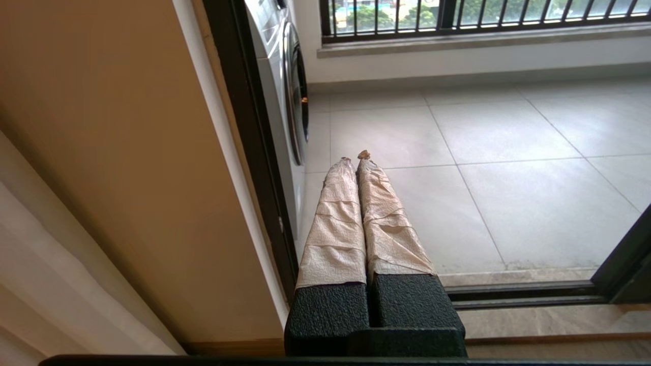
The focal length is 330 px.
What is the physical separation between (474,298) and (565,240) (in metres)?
0.51

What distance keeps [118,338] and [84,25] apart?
0.61 metres

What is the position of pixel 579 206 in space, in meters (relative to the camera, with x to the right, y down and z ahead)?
(1.076, 0.079, 1.389)

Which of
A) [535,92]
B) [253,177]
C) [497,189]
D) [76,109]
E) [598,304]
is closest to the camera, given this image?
[76,109]

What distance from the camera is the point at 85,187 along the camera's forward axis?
588 millimetres

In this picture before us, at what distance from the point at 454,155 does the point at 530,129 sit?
1.762 ft

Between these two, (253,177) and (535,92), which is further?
(535,92)

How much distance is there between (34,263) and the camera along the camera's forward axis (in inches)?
21.50

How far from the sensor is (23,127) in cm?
50.9

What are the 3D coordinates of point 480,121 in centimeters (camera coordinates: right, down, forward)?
(91.5, -39.7, 195.5)

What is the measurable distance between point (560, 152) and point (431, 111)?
2.404 feet

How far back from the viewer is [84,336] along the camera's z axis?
2.090ft

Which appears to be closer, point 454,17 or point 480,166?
point 480,166

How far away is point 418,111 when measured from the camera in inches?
82.12

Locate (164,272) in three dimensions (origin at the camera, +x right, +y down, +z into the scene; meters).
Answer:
(-0.373, 0.194, 0.758)

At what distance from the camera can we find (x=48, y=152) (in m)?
0.54

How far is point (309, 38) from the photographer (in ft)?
7.44

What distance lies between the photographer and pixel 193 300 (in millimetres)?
835

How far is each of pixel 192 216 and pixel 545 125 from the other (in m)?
2.01

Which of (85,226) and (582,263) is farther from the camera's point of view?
(582,263)

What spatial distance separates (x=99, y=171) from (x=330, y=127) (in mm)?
1551

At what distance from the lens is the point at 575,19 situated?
2.27 metres

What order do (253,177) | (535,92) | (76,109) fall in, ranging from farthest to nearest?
(535,92), (253,177), (76,109)
